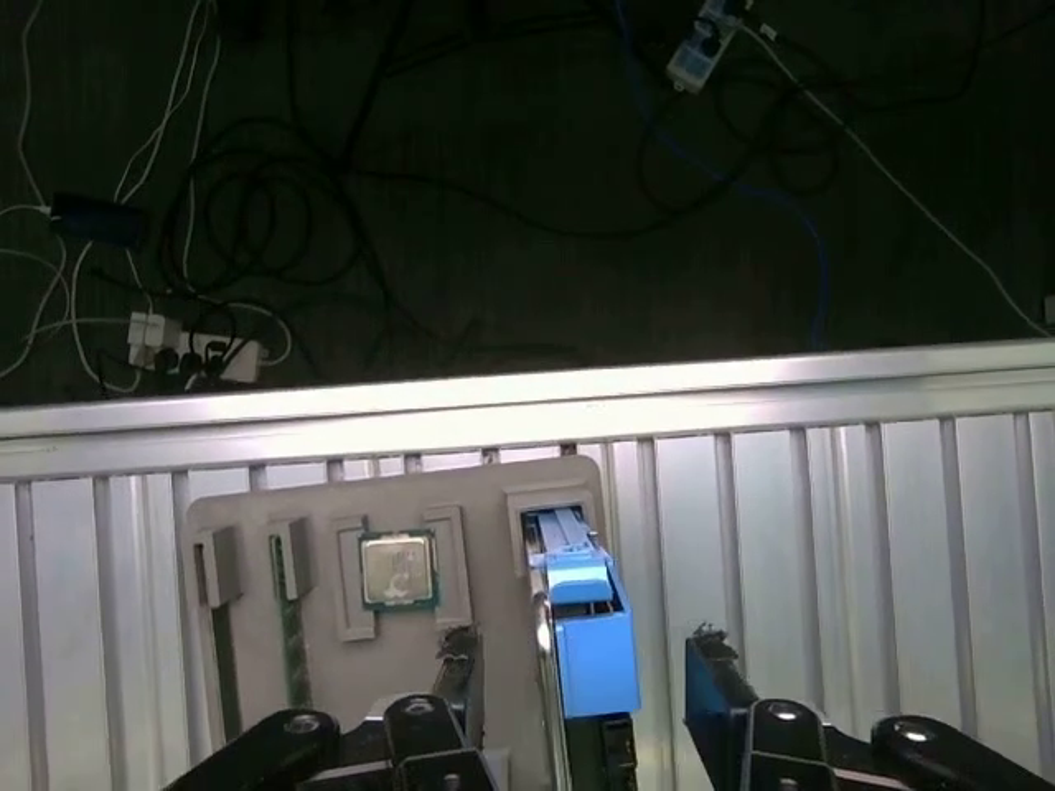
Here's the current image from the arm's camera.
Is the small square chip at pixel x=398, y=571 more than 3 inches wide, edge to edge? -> No.
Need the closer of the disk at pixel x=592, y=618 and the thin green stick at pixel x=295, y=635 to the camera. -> disk
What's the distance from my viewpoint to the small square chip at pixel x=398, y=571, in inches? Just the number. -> 12.2
